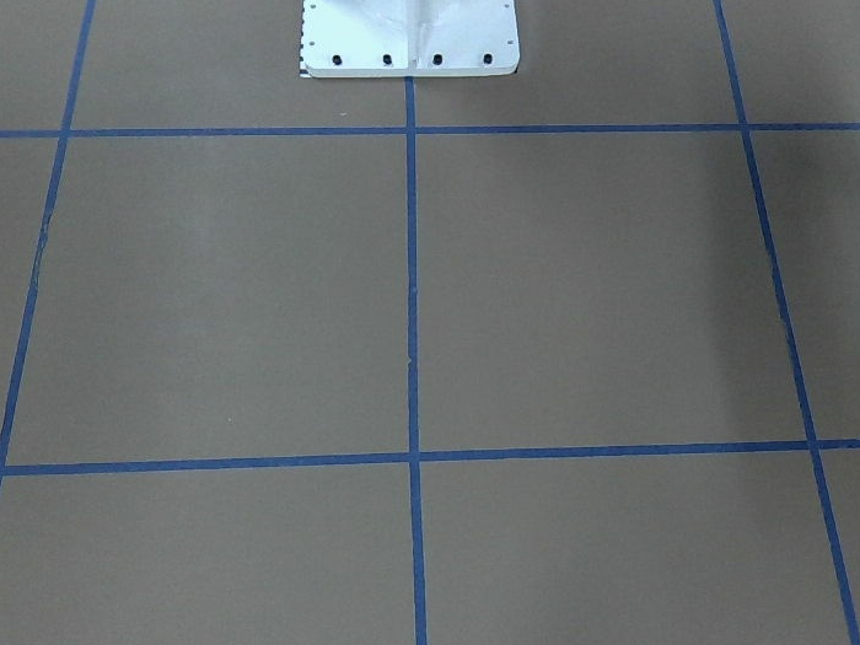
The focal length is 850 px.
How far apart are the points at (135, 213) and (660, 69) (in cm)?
64.9
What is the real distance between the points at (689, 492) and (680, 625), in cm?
12.8
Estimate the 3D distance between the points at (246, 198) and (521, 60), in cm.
37.7
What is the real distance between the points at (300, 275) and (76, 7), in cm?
48.2
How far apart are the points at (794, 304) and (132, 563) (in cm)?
72.3
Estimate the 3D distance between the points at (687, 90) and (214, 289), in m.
0.61
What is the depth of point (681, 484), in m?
0.84
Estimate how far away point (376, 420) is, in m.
0.85
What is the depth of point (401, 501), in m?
0.81
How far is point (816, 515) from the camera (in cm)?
83.2
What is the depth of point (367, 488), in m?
0.82
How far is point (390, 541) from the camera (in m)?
0.80
